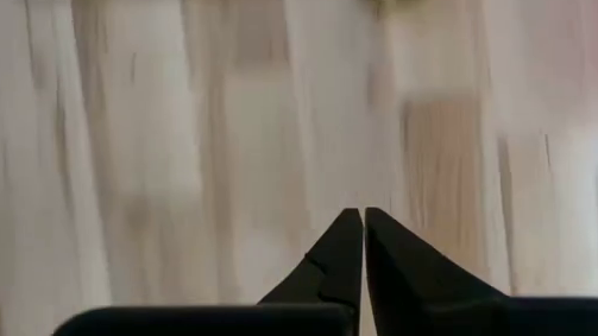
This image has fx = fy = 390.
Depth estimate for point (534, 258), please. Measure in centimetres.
I'd say 18 centimetres.

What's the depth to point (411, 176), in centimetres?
Roughly 18 centimetres from the viewpoint.

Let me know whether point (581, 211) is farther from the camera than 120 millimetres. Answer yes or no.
Yes

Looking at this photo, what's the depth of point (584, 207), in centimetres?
I'd say 18 centimetres.

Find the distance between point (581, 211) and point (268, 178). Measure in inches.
I'd say 6 inches.

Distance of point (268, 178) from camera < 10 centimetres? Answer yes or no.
No

